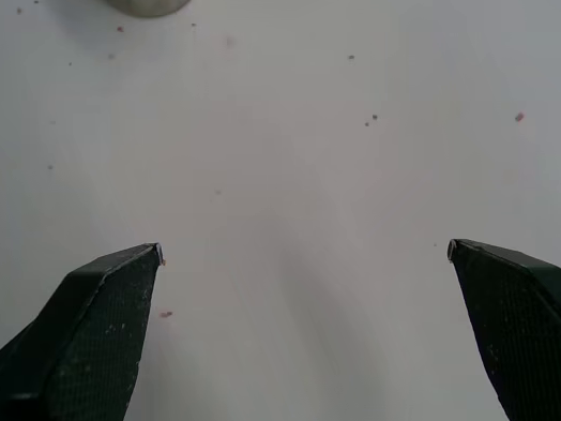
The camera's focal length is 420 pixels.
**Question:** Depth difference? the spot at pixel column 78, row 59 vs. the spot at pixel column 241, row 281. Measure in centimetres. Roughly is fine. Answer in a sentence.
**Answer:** The spot at pixel column 78, row 59 is farther by 3 cm.

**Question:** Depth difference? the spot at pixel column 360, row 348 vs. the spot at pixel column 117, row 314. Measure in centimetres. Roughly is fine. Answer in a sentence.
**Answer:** The spot at pixel column 360, row 348 is farther by 7 cm.

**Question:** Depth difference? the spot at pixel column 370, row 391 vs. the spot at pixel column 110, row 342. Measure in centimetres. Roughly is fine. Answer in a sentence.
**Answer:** The spot at pixel column 370, row 391 is farther by 7 cm.

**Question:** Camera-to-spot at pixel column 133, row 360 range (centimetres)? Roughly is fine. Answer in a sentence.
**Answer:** It's about 8 cm away.

